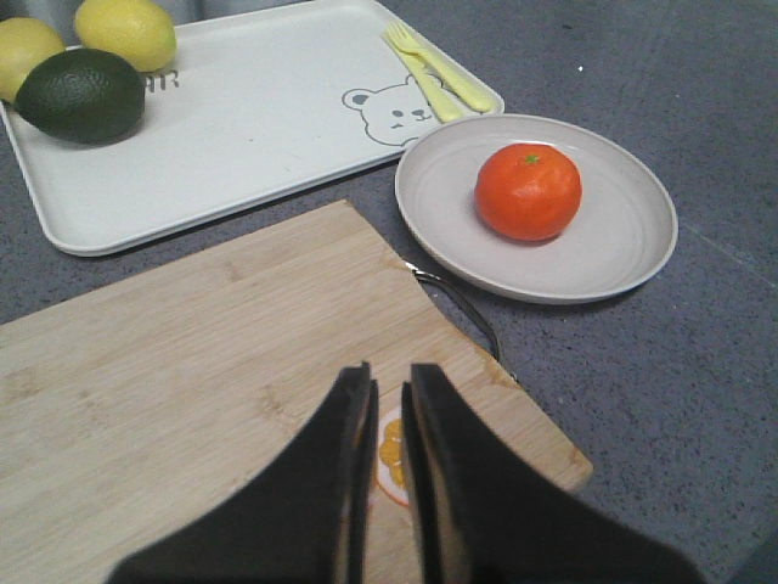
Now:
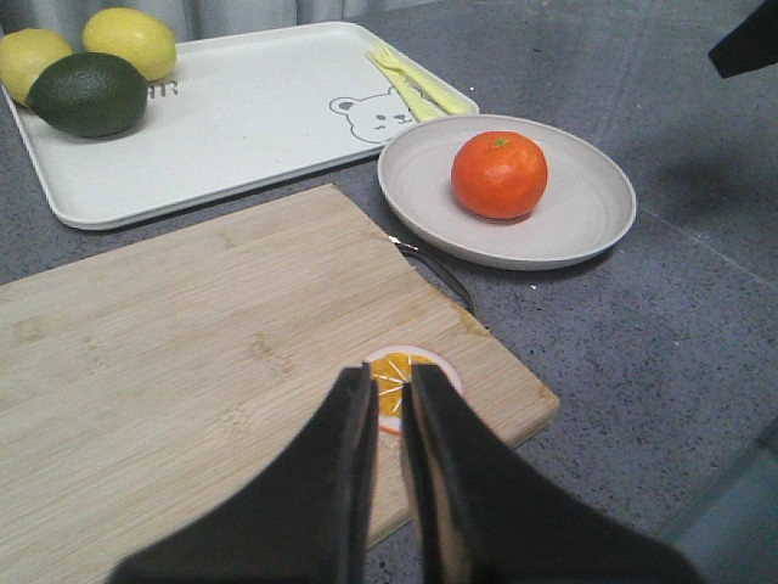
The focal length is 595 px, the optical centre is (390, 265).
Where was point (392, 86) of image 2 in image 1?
[409, 75]
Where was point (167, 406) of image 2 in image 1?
[169, 477]
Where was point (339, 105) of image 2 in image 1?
[353, 98]
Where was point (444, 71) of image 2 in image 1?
[465, 54]
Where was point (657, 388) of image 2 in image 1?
[696, 444]
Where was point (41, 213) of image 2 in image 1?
[35, 234]
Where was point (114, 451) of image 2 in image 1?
[114, 533]
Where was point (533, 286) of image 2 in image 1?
[562, 320]
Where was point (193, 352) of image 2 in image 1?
[198, 409]
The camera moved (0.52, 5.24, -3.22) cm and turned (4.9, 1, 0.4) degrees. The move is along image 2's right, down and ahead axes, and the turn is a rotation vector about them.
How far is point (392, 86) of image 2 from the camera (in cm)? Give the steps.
Match in image 1: (409, 75)
Lens distortion: small
Corrected for the turn = (409, 75) rotated by (-4.9, -1, -0.4) degrees = (397, 130)
Shift in y = 130 − 86 = 44 px
Pixels from centre = 130 − 265 = -135 px
Depth = (focal length × move down − pixels from centre × move ahead) ÷ shift = (595 × 5.24 − (-135) × (-3.22)) ÷ 44 = (3117.8 − 434.7) ÷ 44 = 2683.1 ÷ 44 = 61.0 cm
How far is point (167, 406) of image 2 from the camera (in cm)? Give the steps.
Match in image 1: (169, 477)
Lens distortion: small
Corrected for the turn = (169, 477) rotated by (-4.9, -1, -0.4) degrees = (151, 540)
Shift in y = 540 − 406 = 134 px
Pixels from centre = 540 − 265 = 275 px
Depth = (focal length × move down − pixels from centre × move ahead) ÷ shift = (595 × 5.24 − 275 × (-3.22)) ÷ 134 = (3117.8 − (-885.5)) ÷ 134 = 4003.3 ÷ 134 = 29.9 cm
